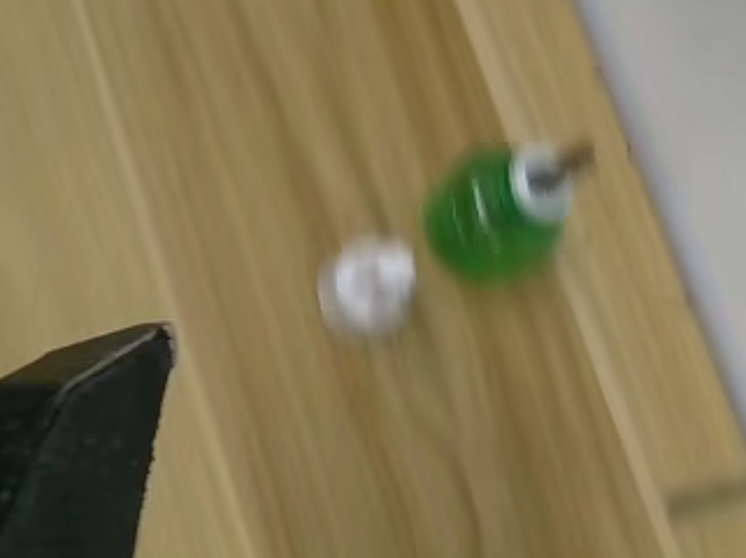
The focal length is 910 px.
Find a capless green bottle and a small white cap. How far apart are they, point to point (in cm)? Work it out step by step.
Capless green bottle: at (496, 217), depth ≈ 29.8 cm
Small white cap: at (366, 287), depth ≈ 30.8 cm
Offset in the image plane ≈ 4.9 cm
Depth offset = 30.8 - 29.8 = 1.0 cm
Distance = √(offset in the image plane² + depth offset²) = √(4.9² + 1.0²) = 5.0 cm
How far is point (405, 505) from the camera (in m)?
0.298
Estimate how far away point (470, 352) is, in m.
0.321
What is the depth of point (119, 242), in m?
0.284
